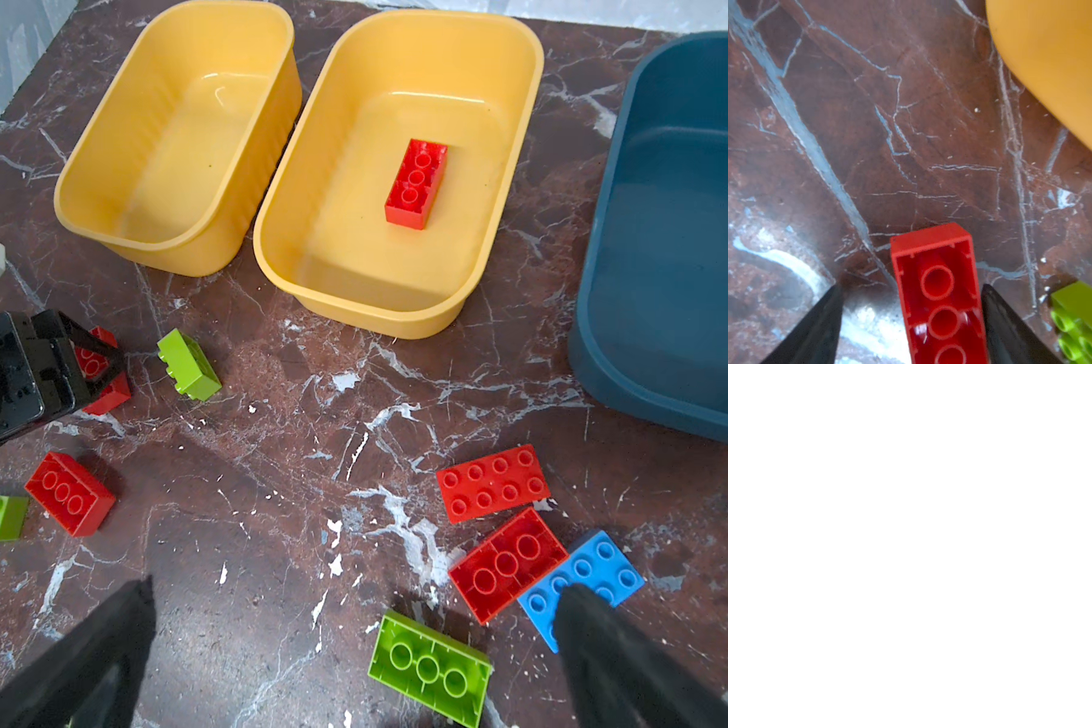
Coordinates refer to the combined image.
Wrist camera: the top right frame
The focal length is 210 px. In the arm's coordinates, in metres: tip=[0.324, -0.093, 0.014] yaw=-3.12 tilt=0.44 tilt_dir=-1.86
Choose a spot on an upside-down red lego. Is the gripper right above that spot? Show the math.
Upside-down red lego: at (938, 303)
Spot straight below the gripper: (908, 299)
Offset right in the picture ≈ 0.010 m
Offset up in the picture ≈ 0.005 m
Picture right, in the arm's axes = (cos(yaw), sin(yaw)) = (cos(-3.12), sin(-3.12)) = (-1.000, -0.022)
Picture up, in the arm's axes = (-sin(yaw), cos(yaw)) = (0.022, -1.000)
Move = offset right × picture right + offset up × picture up = 0.010 × (-1.000, -0.022) + 0.005 × (0.022, -1.000) = (-0.010, -0.005) m
Goal = tip + move = (0.324, -0.093) + (-0.010, -0.005) = (0.314, -0.098) m
Distance to move = √((-0.010)² + (-0.005)²) = 0.011 m
Lined up (within 0.02 m)? 0.011 < 0.02, so yes
